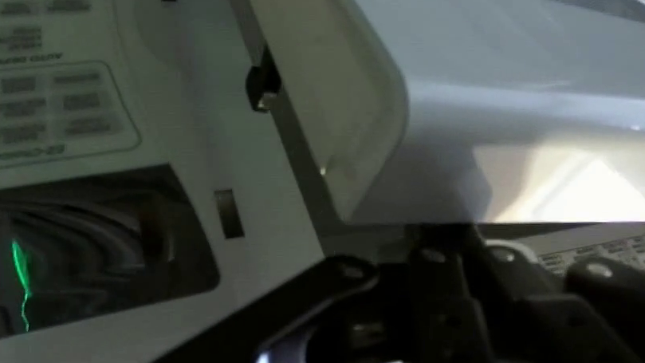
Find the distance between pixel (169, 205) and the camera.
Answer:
182 millimetres
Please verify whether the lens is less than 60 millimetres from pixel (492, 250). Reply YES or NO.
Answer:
NO
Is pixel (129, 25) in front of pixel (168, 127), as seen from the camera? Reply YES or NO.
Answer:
NO
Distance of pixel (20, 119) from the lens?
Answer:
192 millimetres
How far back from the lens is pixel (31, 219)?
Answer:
171 millimetres
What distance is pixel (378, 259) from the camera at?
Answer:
230 millimetres
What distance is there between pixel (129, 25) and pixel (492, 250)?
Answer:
173 millimetres
